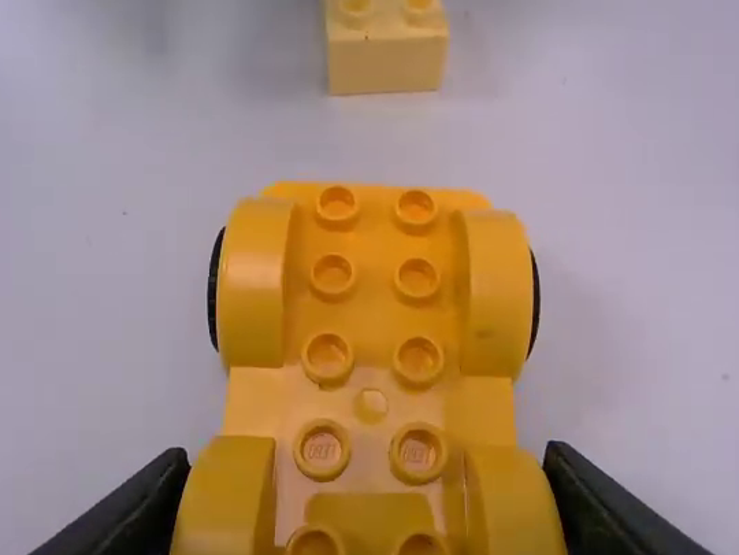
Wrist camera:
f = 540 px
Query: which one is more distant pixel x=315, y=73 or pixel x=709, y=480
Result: Pixel x=315, y=73
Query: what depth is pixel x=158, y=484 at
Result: 0.079 metres
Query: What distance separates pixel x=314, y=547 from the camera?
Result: 0.079 metres
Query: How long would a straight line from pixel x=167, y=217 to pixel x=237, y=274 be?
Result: 0.051 metres
